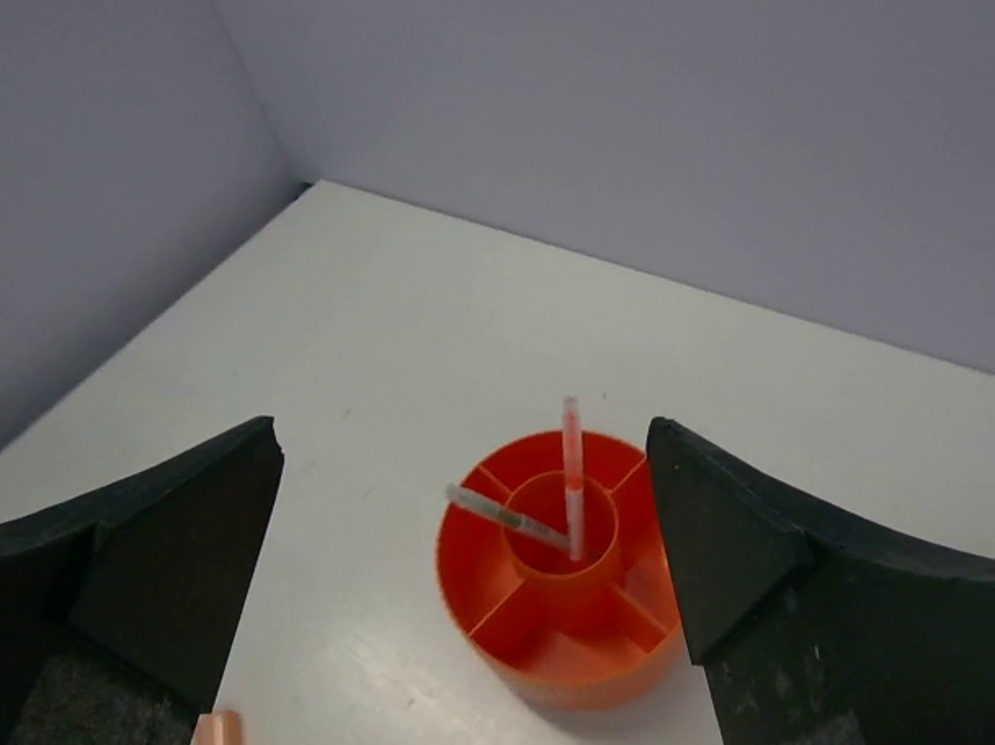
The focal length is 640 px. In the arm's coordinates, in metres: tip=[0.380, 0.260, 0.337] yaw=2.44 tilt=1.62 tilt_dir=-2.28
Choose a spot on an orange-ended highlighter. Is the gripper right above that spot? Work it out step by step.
Orange-ended highlighter: at (572, 420)
Where the gripper would land: (572, 697)
Gap right in the picture: about 0.018 m
Gap up in the picture: about 0.116 m
Picture right, in the arm's axes = (cos(yaw), sin(yaw)) = (cos(2.44), sin(2.44)) = (-0.764, 0.645)
Picture up, in the arm's axes = (-sin(yaw), cos(yaw)) = (-0.645, -0.764)
Move = gap right * picture right + gap up * picture up = 0.018 * (-0.764, 0.645) + 0.116 * (-0.645, -0.764) = (-0.089, -0.077) m
Target = tip + move = (0.380, 0.260) + (-0.089, -0.077) = (0.291, 0.183) m
Length of the move = sqrt((-0.089)^2 + (-0.077)^2) = 0.118 m
Lined up (within 0.02 m)? 0.118 >= 0.02, so no
